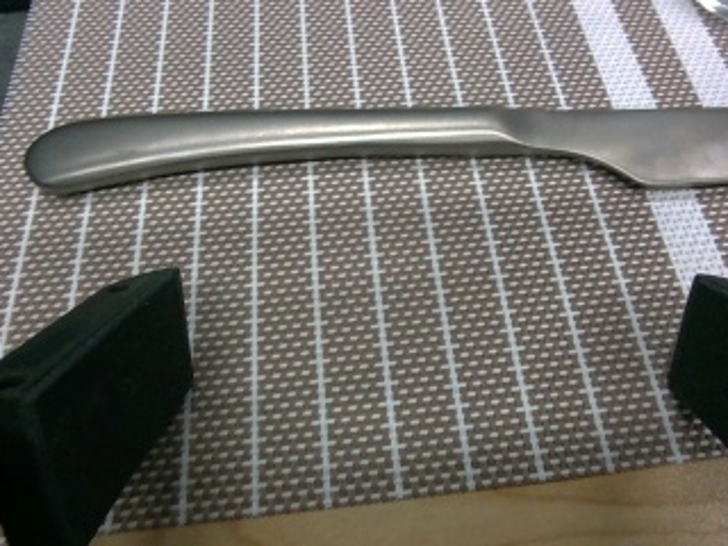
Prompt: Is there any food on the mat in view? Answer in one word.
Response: No

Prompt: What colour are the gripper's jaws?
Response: The gripper's jaws are black.

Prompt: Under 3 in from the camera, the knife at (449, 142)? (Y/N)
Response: N

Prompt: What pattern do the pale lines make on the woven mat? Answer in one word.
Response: Stripes

